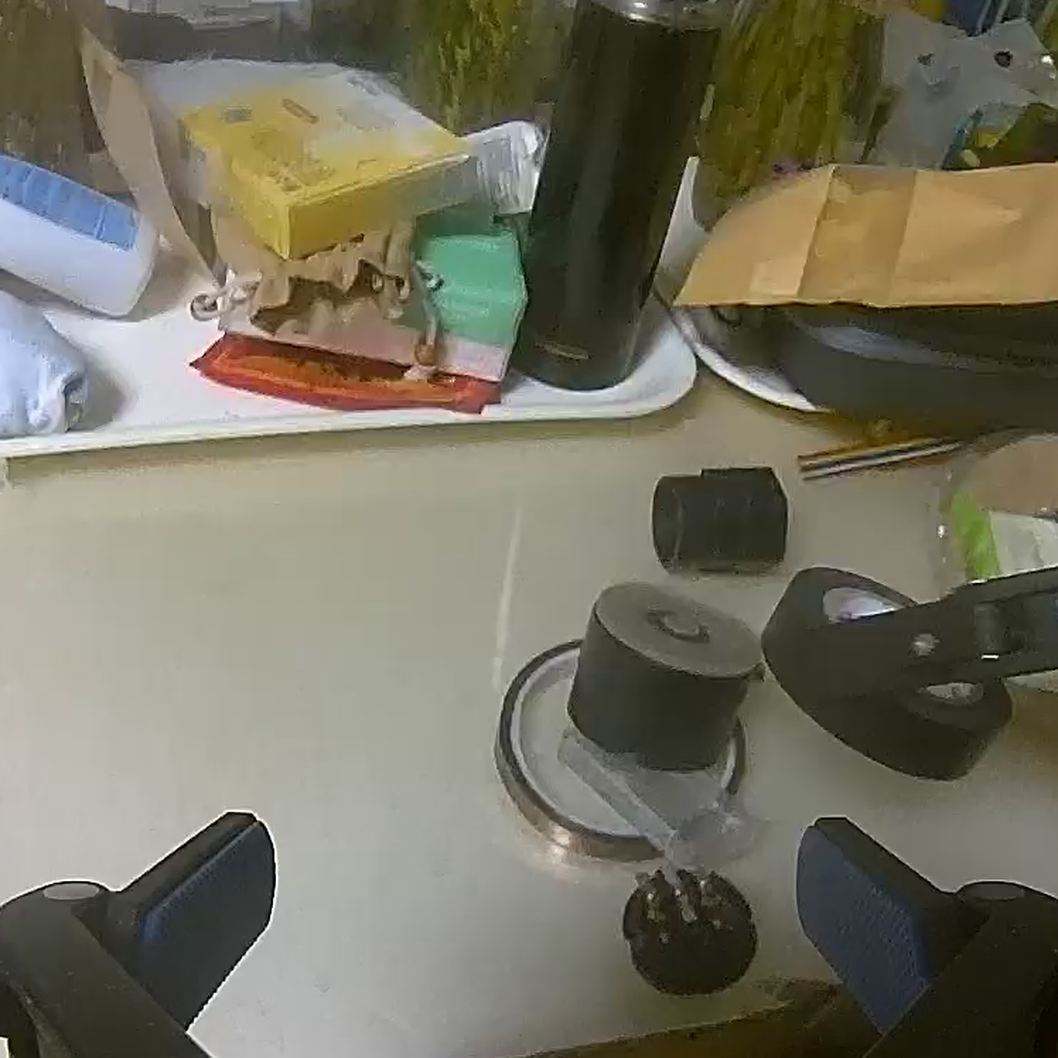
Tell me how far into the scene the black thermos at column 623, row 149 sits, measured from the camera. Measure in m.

0.427 m or so.

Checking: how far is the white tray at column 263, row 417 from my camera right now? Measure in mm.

About 437 mm from the camera.

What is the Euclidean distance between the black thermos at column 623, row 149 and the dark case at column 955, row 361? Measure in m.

0.187 m or so.

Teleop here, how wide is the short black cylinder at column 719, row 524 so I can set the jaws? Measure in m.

Maybe 0.055 m.

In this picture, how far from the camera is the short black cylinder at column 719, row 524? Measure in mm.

411 mm from the camera.

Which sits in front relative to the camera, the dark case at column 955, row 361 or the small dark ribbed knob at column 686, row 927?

The small dark ribbed knob, by the look of it.

